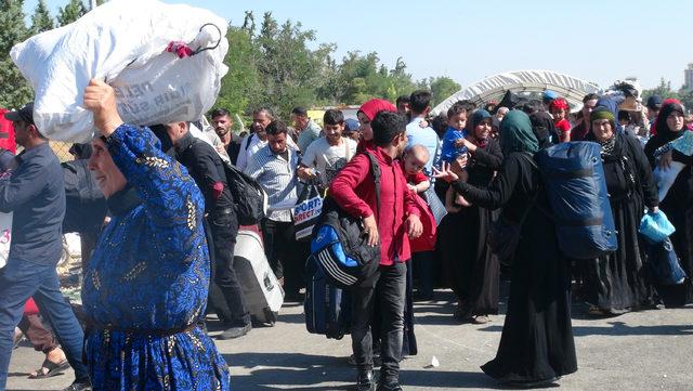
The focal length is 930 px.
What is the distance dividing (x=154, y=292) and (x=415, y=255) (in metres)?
6.50

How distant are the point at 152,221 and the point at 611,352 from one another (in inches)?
200

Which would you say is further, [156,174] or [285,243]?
[285,243]

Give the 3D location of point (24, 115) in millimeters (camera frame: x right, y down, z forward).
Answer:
(-2020, -503, 5844)

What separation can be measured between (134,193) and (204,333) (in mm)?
607

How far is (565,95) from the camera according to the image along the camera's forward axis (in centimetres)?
2019

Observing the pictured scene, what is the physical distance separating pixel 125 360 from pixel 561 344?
3.69m

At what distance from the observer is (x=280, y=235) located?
980cm

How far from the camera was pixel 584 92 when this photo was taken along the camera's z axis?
19.8 meters

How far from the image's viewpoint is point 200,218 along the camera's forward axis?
3135 mm

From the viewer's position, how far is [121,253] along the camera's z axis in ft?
10.5

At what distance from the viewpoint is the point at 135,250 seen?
125 inches

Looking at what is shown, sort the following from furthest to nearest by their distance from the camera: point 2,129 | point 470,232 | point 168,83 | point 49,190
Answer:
point 470,232 > point 2,129 > point 49,190 > point 168,83

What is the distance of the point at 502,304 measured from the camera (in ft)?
30.2

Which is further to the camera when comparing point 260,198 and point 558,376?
point 260,198

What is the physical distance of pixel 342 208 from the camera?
5.88 metres

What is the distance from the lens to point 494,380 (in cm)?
649

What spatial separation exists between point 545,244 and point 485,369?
957 millimetres

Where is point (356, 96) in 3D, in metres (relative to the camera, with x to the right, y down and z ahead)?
(0.82, -7.83, 74.06)

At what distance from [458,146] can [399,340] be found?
150 centimetres

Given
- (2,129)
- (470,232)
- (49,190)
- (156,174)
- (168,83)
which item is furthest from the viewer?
(470,232)

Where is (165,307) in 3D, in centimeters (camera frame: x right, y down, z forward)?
(-62, 38, 318)
